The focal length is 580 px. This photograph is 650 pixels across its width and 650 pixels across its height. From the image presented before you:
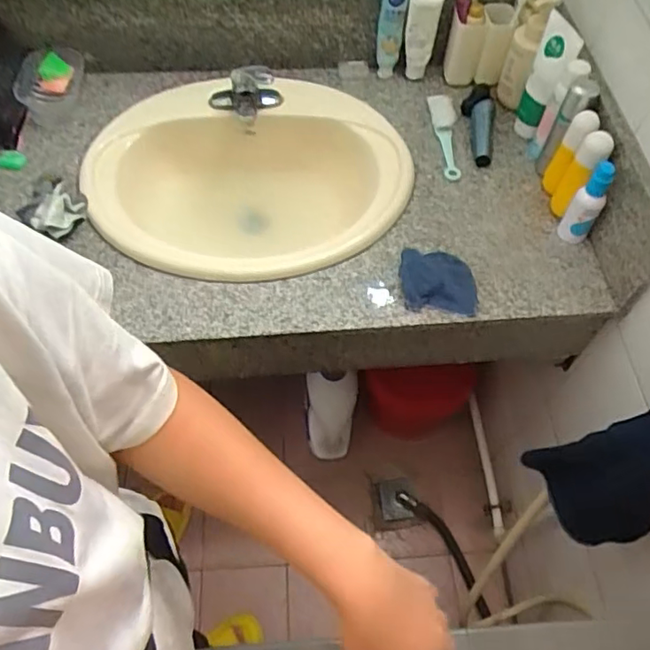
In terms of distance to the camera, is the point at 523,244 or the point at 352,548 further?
the point at 523,244

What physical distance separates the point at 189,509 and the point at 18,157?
915 millimetres

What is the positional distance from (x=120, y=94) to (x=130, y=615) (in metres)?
0.985

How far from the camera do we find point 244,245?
1.119 meters

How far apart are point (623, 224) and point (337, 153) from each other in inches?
19.40

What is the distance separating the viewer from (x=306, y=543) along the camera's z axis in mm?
428

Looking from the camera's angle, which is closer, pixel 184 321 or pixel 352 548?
pixel 352 548

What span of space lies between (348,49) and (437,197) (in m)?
0.429

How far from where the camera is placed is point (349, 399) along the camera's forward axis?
1.484 metres

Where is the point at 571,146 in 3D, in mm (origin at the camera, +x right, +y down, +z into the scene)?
(381, -275, 896)

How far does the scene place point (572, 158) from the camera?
877mm

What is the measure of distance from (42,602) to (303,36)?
3.638ft

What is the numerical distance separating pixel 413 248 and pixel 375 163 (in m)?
0.186

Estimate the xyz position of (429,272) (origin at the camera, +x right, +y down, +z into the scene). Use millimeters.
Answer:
(155, -78, 867)

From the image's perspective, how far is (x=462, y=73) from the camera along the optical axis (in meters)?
1.134

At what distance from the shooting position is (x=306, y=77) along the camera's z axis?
1.193 meters

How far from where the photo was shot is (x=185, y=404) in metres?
0.461

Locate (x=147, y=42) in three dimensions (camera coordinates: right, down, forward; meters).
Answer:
(-0.333, -0.529, 1.103)

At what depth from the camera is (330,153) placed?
3.488 ft

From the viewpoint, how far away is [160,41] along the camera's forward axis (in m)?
1.099

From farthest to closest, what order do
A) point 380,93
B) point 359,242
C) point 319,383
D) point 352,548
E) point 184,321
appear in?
point 319,383
point 380,93
point 359,242
point 184,321
point 352,548

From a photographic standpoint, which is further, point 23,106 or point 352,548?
point 23,106

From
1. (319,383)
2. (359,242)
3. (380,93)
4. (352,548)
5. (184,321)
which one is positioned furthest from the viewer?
(319,383)
